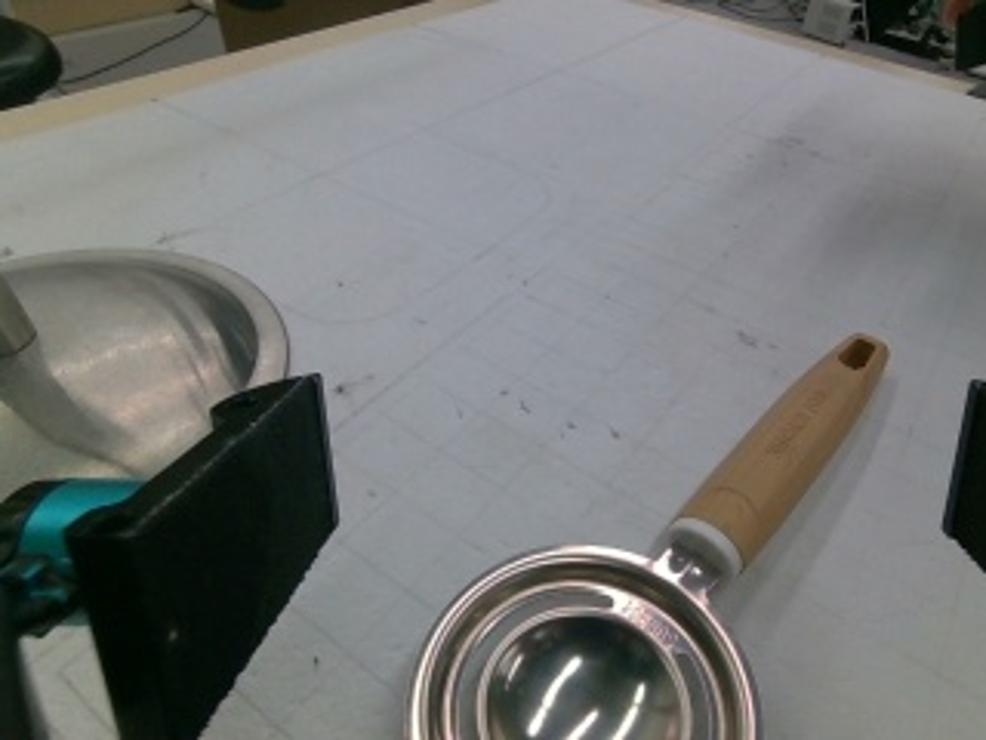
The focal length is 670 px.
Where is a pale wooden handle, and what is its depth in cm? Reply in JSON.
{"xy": [747, 497], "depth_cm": 17.4}
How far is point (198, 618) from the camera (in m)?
0.064
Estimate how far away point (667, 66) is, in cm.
47.9
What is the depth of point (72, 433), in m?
0.188
